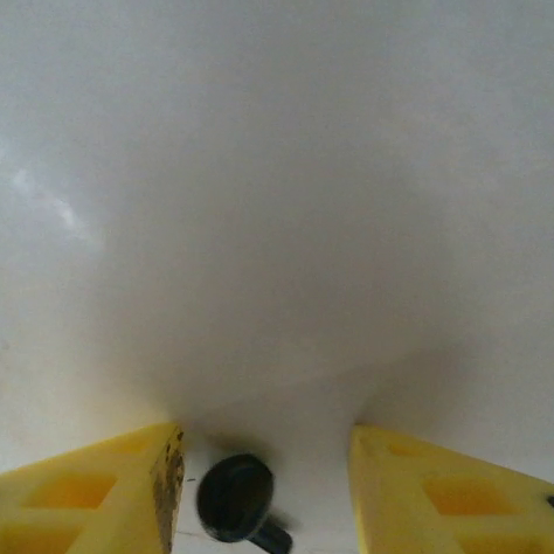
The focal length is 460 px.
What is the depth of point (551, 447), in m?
0.09
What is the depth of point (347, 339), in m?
0.08
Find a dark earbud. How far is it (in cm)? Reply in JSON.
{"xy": [235, 497], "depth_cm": 8.8}
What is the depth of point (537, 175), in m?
0.07
